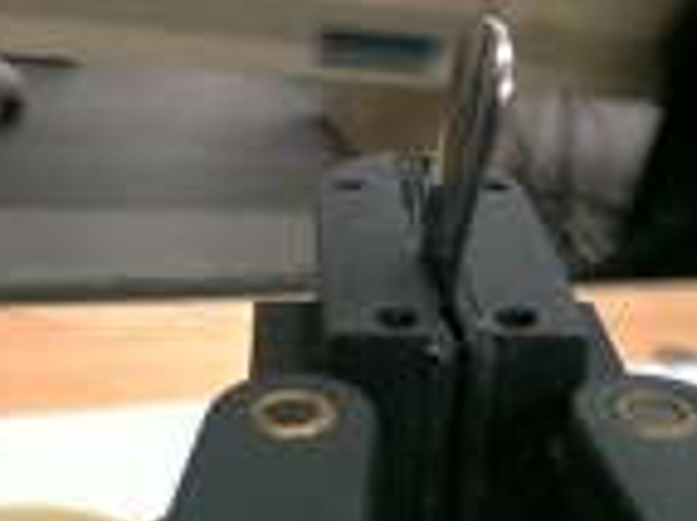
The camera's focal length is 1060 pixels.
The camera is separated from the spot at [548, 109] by 192 centimetres.
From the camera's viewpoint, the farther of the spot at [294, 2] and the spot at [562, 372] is the spot at [294, 2].
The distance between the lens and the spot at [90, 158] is 185 centimetres.
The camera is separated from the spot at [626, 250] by 169 centimetres.
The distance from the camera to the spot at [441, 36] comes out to 165 centimetres.
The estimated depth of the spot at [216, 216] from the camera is 180 centimetres.
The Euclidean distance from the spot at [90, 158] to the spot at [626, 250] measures 93 centimetres.
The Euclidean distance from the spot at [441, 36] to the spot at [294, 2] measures 27 centimetres.
